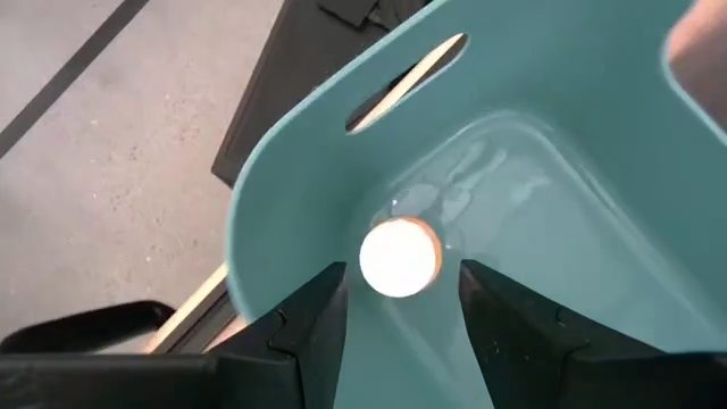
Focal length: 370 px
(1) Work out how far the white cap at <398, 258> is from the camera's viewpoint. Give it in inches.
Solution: Depth: 5.2 inches.
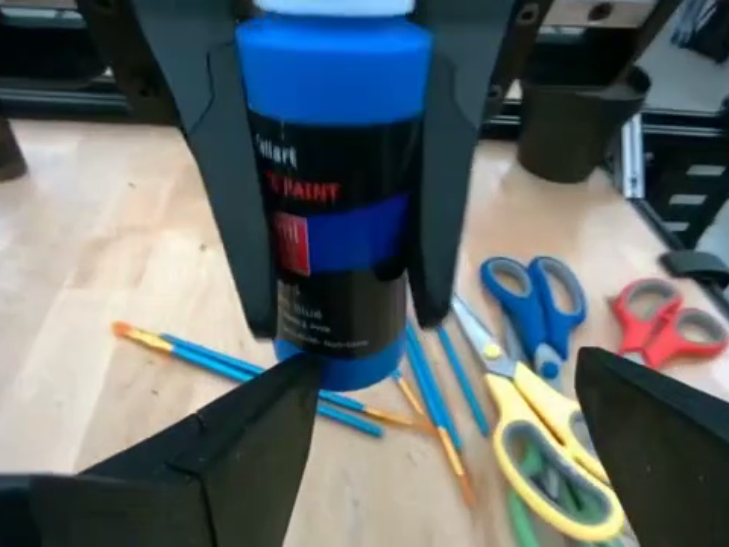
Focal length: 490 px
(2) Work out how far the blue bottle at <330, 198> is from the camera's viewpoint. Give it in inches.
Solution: Depth: 3.5 inches.
